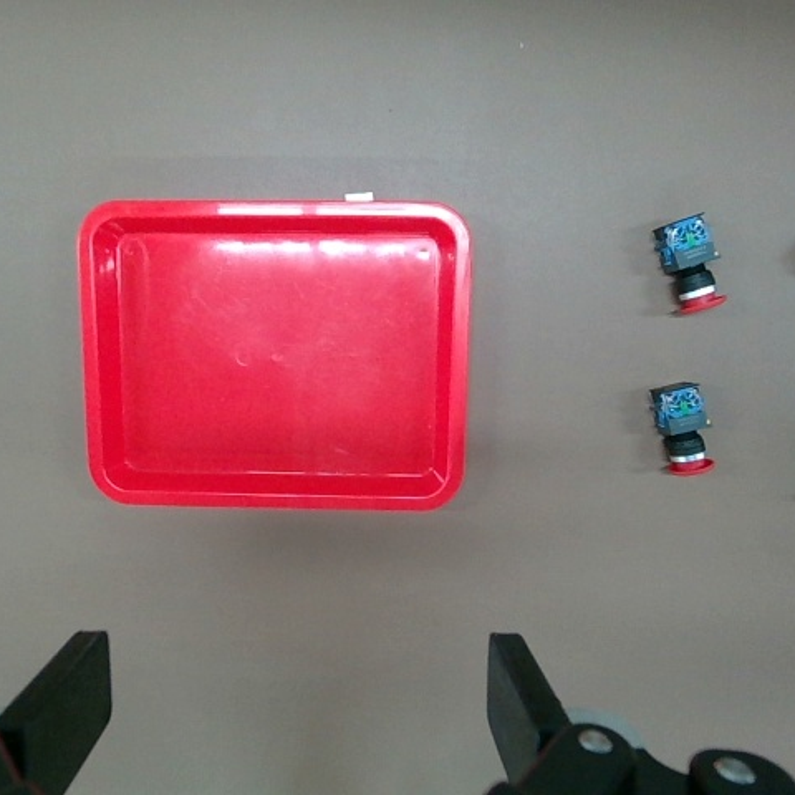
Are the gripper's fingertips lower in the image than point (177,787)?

No.

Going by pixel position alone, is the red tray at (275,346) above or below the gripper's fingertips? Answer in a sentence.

In the photo, the red tray at (275,346) is above the gripper's fingertips.

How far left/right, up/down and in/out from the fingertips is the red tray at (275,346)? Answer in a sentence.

You'd move 4.9 centimetres to the left, 7.7 centimetres up and 42.1 centimetres forward.

